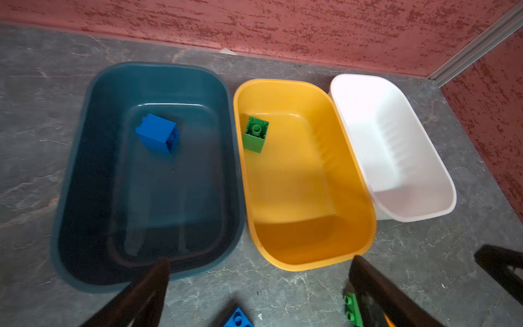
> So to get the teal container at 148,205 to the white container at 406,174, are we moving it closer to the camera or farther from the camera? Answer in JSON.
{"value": "farther"}
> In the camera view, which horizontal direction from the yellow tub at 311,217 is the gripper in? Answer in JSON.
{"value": "left"}
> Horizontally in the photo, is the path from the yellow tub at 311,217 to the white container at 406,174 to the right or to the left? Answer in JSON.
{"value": "right"}
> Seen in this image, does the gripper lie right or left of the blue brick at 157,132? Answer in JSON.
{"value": "right"}
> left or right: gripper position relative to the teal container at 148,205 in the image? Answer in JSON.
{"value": "right"}
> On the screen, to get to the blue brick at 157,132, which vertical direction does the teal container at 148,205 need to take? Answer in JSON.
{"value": "up"}
